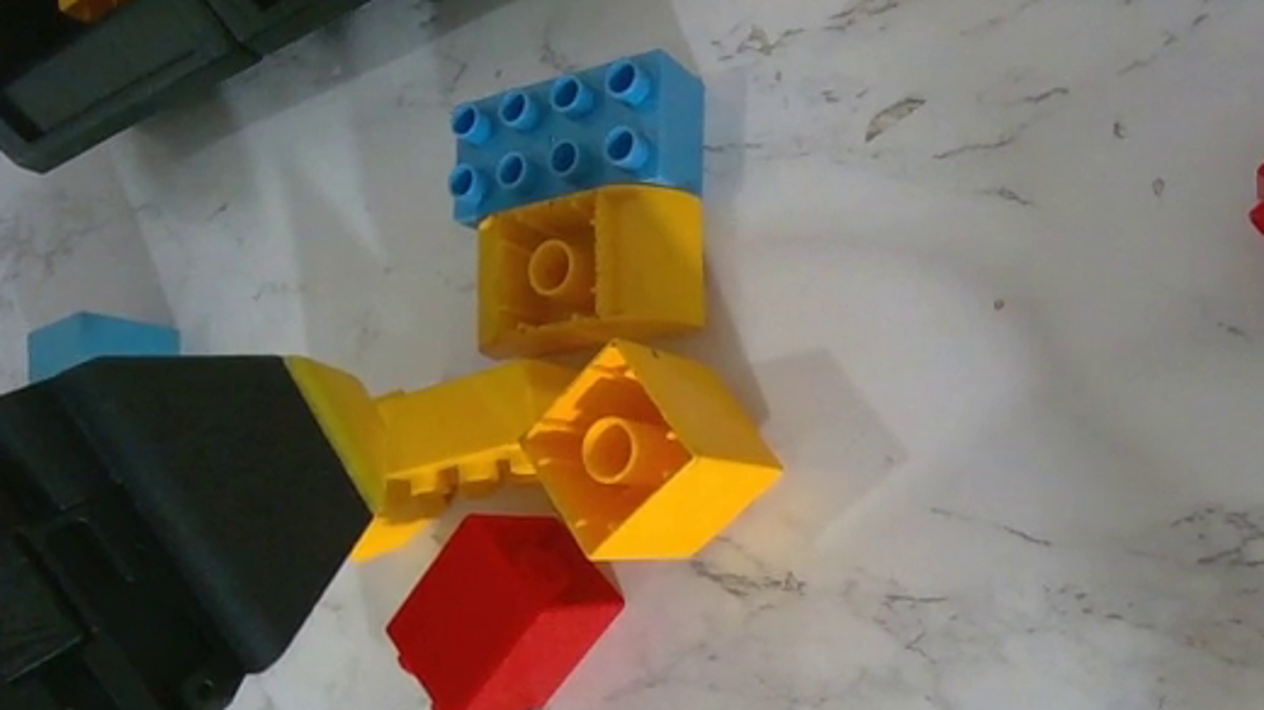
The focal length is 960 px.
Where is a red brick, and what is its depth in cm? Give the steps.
Position in the image: (504, 616)
Opposite edges: (432, 564), (567, 676)
Size in pixels = √((567 - 432)² + (676 - 564)²) = 175 px
Real size ≈ 4.2 cm
Distance = focal length · real size / size in pixels = 960 · 4.2 / 175 = 23.0 cm
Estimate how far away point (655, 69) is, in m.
0.218
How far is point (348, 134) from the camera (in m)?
0.294
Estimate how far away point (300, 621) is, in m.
0.175
